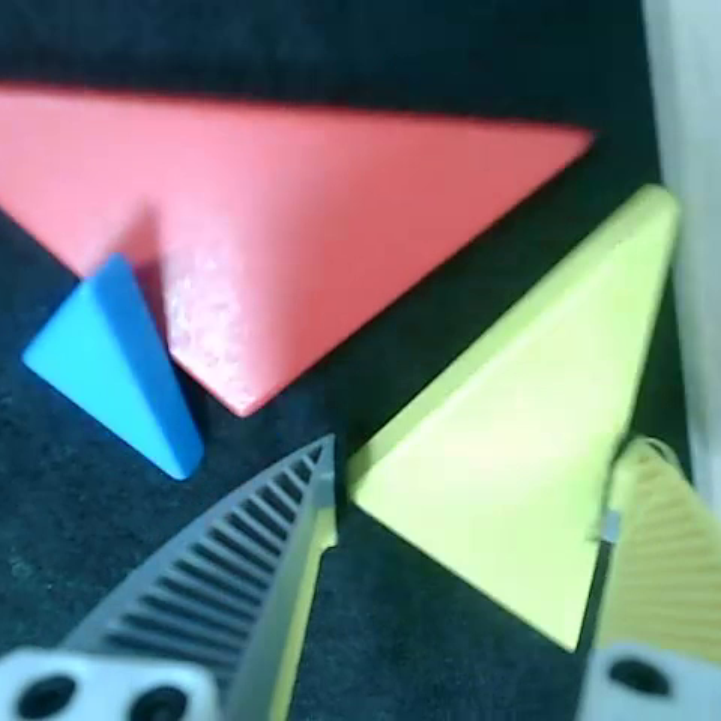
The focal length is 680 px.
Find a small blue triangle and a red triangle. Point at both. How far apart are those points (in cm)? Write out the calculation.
Small blue triangle: at (98, 352), depth ≈ 10.2 cm
Red triangle: at (271, 226), depth ≈ 10.0 cm
Gap in the image plane ≈ 3.2 cm
Depth gap = 10.2 − 10.0 = 0.2 cm
Straight-line distance = √(gap in the image plane² + depth gap²) = √(3.2² + 0.2²) = 3.2 cm
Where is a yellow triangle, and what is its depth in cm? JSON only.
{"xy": [488, 472], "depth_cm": 11.6}
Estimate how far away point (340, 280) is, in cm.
10.4
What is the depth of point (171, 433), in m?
0.115
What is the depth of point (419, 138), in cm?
9.4
